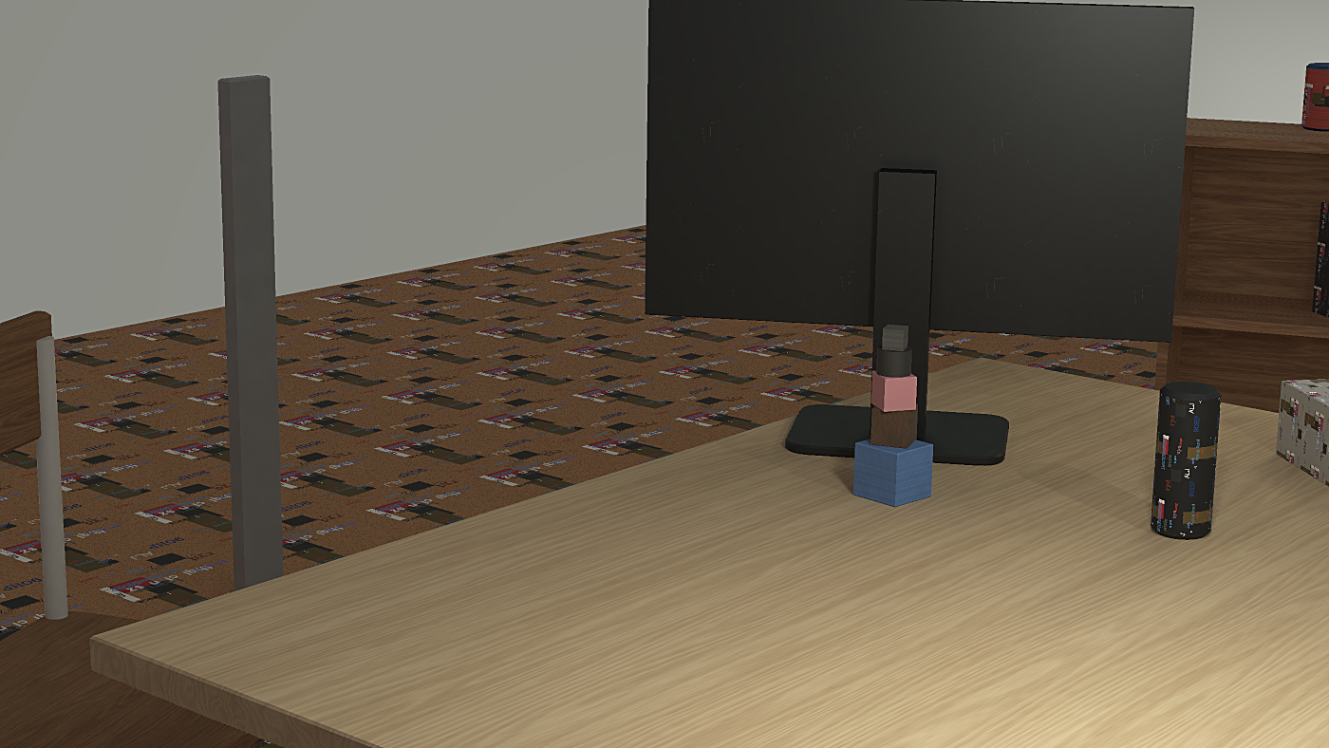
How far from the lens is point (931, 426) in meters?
2.36

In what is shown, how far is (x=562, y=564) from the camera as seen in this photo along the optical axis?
194.1cm

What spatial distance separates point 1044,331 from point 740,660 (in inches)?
27.52

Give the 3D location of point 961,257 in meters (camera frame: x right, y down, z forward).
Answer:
(0.297, -0.117, 2.289)

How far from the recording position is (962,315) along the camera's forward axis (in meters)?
2.30

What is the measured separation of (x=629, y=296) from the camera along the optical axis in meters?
7.06

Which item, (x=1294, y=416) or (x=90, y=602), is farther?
(x=90, y=602)

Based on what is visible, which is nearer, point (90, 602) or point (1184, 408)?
point (1184, 408)

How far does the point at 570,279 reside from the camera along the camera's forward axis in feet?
23.95

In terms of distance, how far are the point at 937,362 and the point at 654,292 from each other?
3.99 metres

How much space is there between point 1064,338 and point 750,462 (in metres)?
4.46

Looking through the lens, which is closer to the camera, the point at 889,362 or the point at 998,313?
the point at 889,362

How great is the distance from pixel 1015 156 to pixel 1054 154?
0.04 meters

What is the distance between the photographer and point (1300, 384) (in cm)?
227.5

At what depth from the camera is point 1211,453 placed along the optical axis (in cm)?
201.6

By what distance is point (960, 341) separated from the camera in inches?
256.81

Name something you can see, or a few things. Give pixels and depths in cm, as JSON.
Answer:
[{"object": "block", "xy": [893, 427], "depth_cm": 211.8}, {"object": "can", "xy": [1186, 459], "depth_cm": 201.0}]

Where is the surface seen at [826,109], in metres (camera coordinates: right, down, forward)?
(0.161, -0.264, 2.279)
